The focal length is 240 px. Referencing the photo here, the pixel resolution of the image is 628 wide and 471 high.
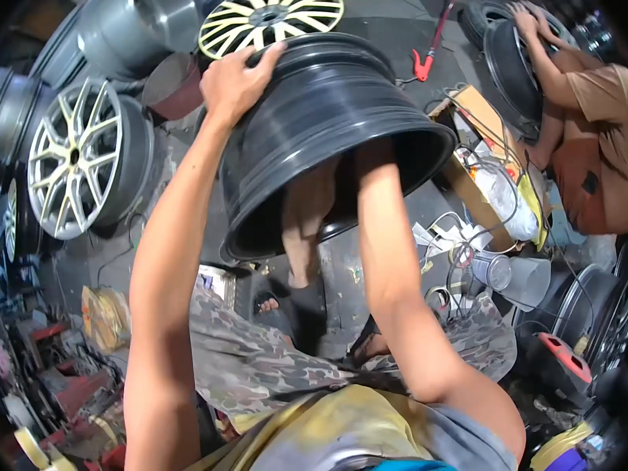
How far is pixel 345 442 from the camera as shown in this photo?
0.149 meters

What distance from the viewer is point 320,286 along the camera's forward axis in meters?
0.717

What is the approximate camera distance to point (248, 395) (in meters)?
0.334

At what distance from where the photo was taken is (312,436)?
0.170 m

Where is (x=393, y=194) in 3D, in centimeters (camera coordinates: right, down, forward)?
(11.5, -5.9, 33.2)

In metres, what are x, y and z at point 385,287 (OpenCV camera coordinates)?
(0.099, 0.071, 0.319)

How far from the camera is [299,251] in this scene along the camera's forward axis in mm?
540

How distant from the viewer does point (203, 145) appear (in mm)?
243

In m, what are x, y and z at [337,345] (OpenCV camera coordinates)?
(0.078, 0.355, 0.726)

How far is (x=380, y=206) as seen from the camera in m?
0.331

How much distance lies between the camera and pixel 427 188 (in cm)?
68.3

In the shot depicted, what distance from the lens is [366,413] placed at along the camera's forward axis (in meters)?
0.190
